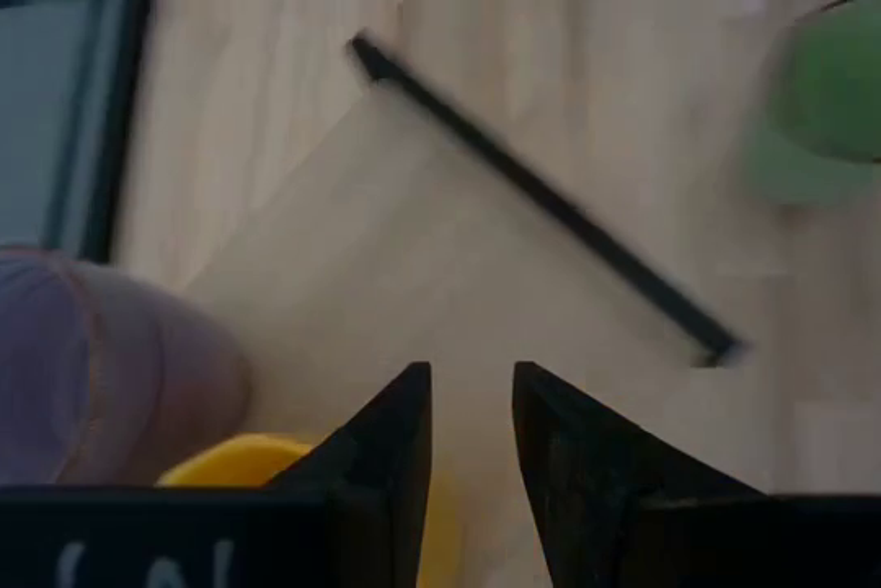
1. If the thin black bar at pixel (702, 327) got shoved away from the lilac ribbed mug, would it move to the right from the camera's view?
yes
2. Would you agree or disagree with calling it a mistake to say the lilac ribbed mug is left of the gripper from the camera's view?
disagree
